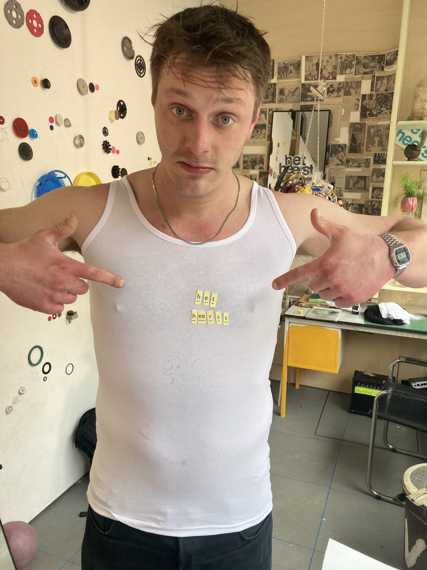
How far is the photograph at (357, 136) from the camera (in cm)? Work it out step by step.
Edges: (357, 122), (355, 154)
Real span ≈ 24.1 cm
Apparent span = √((357 - 355)² + (154 - 122)²) = 32 px
Focal length ≈ 460 px
Distance from the camera = focal length × real span / apparent span = 460 × 24.1 / 32 = 346.4 cm
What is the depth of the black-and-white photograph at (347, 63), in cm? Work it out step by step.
Edges: (346, 53), (346, 75)
Real span ≈ 16.0 cm
Apparent span = 75 - 53 = 22 px
Distance from the camera = focal length × real span / apparent span = 460 × 16.0 / 22 = 334.5 cm
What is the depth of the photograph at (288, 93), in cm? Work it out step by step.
Edges: (277, 94), (300, 94)
Real span ≈ 17.6 cm
Apparent span = 300 - 277 = 23 px
Distance from the camera = focal length × real span / apparent span = 460 × 17.6 / 23 = 352.0 cm
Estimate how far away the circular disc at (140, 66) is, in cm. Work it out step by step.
Edges: (138, 55), (141, 77)
Real span ≈ 13.6 cm
Apparent span = √((141 - 138)² + (77 - 55)²) = 22 px
Distance from the camera = focal length × real span / apparent span = 460 × 13.6 / 22 = 284.4 cm
